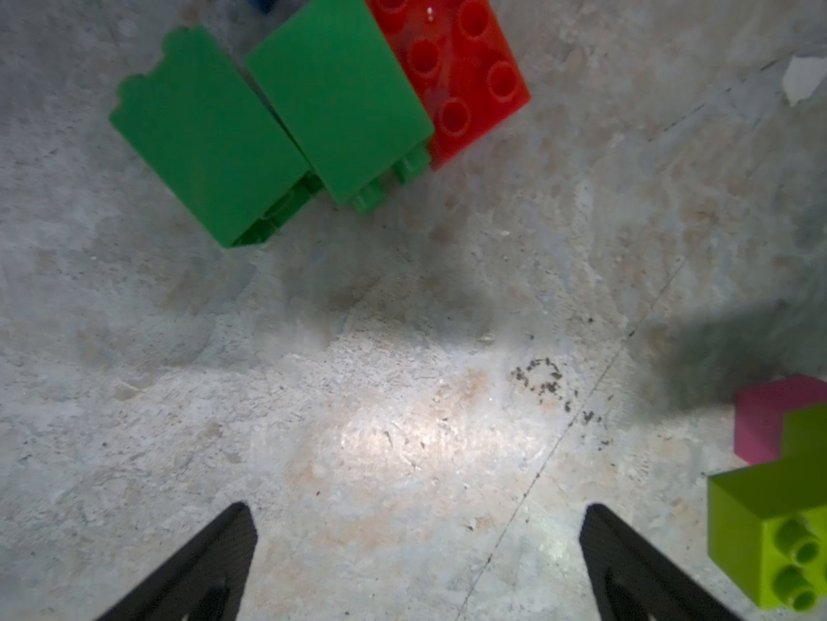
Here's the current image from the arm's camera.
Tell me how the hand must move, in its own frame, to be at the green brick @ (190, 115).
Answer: 0.056 m left / 0.091 m up / 0.036 m forward
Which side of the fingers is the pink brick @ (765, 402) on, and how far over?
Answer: 0.144 m right
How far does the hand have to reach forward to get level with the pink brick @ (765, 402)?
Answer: 0.050 m
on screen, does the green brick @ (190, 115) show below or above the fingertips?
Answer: above
